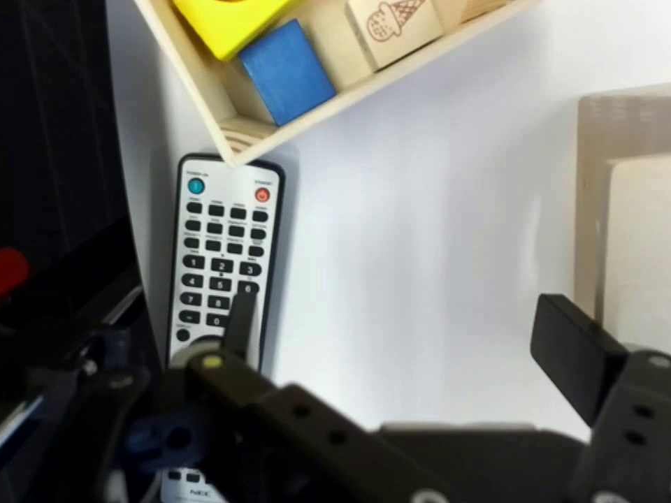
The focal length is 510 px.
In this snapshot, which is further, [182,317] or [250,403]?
[182,317]

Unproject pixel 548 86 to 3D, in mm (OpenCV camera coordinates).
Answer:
(98, -77, 247)

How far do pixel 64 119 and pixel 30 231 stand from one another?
0.254 meters

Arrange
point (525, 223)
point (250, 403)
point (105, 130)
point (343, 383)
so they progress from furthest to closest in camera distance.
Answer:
point (105, 130) > point (343, 383) > point (525, 223) > point (250, 403)

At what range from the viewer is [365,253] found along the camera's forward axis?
270mm

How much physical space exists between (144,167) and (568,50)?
0.682 ft

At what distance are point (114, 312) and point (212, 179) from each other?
0.261ft

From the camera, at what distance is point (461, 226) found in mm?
267

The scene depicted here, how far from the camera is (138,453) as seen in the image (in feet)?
0.336

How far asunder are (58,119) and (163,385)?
3.458 ft

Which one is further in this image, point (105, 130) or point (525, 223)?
point (105, 130)

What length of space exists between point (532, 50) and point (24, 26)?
1.025m

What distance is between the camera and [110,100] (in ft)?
3.227

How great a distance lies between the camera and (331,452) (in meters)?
0.082

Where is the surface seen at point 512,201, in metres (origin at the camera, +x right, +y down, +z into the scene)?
(0.088, -0.025, 0.264)

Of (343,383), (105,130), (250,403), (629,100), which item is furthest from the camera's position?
(105,130)

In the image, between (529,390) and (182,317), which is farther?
(529,390)

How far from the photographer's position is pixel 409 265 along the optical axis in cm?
27.2

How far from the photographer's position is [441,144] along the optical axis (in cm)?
25.4

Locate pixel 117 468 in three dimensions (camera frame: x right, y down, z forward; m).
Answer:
(-0.037, 0.037, 0.084)

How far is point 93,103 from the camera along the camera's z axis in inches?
38.71

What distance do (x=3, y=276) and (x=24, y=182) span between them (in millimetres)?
893

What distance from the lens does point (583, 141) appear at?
0.821 ft
